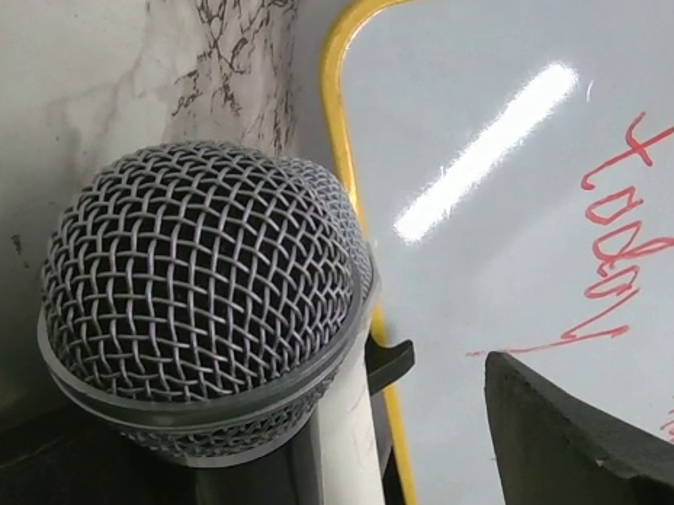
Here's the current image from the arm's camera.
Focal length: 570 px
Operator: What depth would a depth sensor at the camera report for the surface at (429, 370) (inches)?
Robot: Close to 9.8 inches.
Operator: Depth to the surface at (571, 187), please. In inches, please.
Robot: Depth: 8.6 inches.
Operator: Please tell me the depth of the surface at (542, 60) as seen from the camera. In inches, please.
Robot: About 7.3 inches.
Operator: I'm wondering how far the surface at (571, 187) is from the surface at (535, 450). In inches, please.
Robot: Close to 5.6 inches.
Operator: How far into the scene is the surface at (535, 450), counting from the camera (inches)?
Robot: Looks like 4.0 inches.
